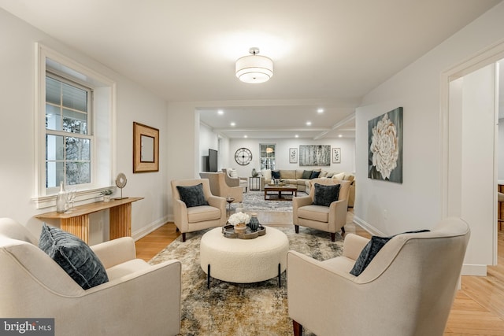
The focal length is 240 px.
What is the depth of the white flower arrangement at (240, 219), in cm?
241.2
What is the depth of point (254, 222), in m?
2.520
